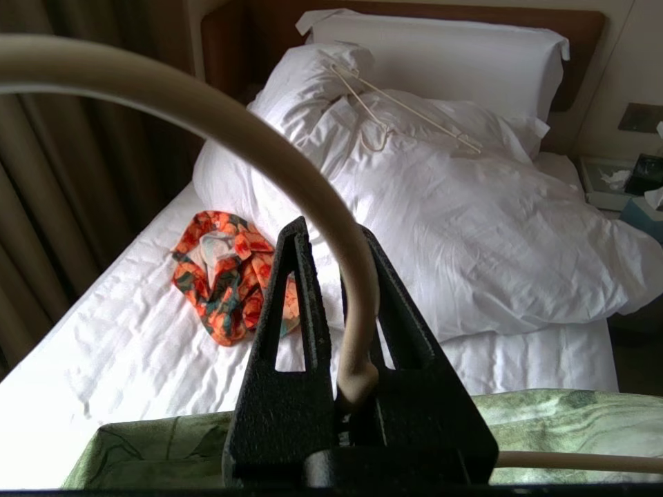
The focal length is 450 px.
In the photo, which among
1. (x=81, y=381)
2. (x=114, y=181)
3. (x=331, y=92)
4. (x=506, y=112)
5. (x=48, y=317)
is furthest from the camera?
(x=114, y=181)

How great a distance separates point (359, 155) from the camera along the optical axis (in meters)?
0.948

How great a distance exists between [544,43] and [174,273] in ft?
3.672

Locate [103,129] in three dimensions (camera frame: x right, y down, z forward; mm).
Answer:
(-933, -489, 1735)

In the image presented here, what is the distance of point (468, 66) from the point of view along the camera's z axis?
1242 mm

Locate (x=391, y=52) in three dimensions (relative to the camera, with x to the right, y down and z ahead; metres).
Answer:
(0.163, -0.551, 1.260)

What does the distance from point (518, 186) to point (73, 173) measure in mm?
1530

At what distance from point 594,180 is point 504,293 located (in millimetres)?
840

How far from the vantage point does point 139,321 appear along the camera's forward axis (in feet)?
3.228

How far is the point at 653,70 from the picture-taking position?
1.406m

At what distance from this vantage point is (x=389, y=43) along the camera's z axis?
49.17 inches

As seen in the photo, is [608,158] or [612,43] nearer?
[612,43]

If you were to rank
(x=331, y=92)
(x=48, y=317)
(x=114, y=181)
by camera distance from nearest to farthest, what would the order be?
(x=331, y=92), (x=48, y=317), (x=114, y=181)

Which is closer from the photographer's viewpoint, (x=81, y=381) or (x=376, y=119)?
(x=81, y=381)

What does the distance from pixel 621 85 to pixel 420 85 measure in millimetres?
663

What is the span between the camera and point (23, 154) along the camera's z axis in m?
1.374

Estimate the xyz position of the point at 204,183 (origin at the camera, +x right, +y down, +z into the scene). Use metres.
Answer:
(-0.366, -0.188, 1.246)

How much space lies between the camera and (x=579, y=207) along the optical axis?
998 millimetres

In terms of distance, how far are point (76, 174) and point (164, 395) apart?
116.5 centimetres

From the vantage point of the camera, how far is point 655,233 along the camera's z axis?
1.315 metres

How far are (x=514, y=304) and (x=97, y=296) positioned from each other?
942 mm

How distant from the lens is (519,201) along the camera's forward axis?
94.4cm

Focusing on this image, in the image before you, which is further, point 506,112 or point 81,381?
point 506,112
